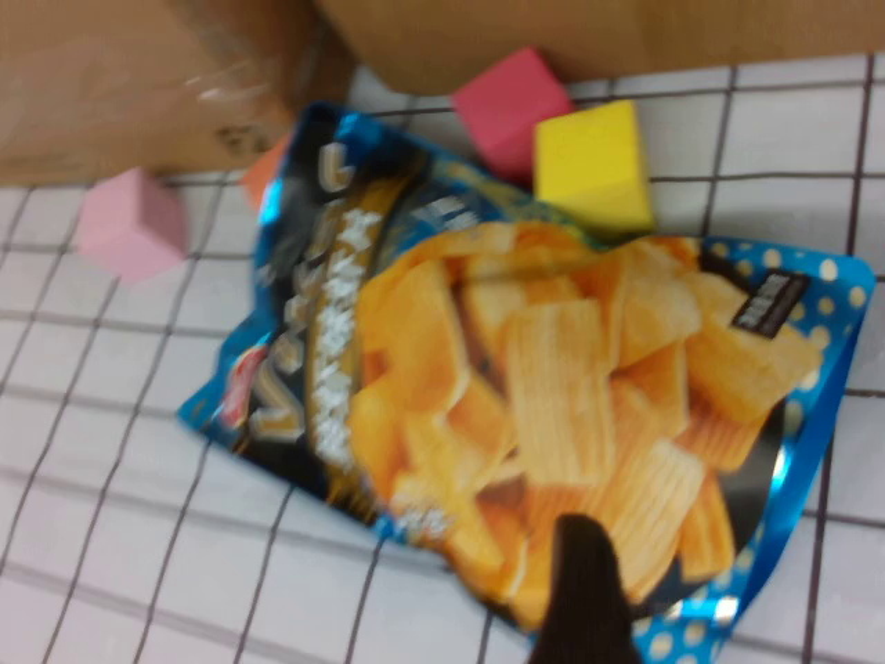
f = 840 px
How wide do my fingers need to spread to hold the yellow cube? In cm, please. No need to be exact.
4
whats closer to the camera the yellow cube or the box at column 163, row 86
yellow cube
what is distance between the box at column 163, row 86 and the large blue crisp bag at column 465, row 372
In cm, please. No need to be exact.
18
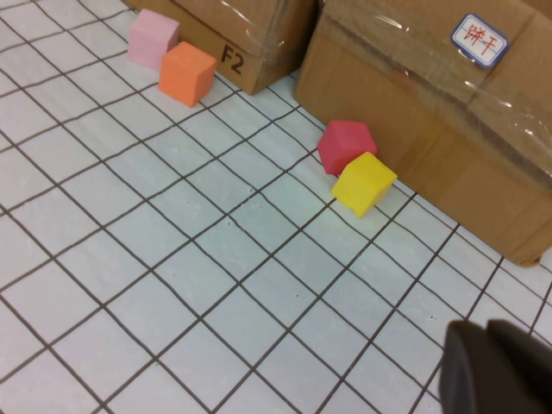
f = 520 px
what is distance between the yellow cube at column 365, row 181 and the box at column 461, row 127
In cm, please. No need to be exact.
9
